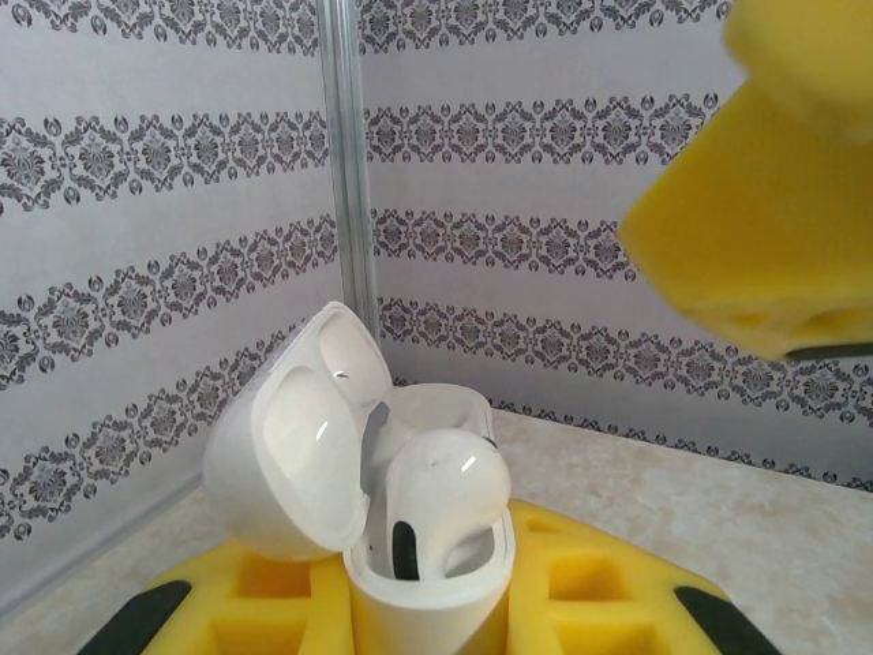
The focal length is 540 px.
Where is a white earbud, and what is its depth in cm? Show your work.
Position in the image: (446, 483)
Opposite edges: (444, 429), (450, 553)
Size in pixels = sqrt((450 - 444)**2 + (553 - 429)**2) = 124 px
Real size ~ 1.5 cm
Distance from the camera = focal length * real size / size in pixels = 540 * 1.5 / 124 = 6.5 cm
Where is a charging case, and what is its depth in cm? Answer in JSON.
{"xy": [302, 449], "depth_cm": 6.6}
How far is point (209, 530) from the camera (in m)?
0.51
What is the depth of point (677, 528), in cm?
49.0
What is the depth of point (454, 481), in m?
0.06
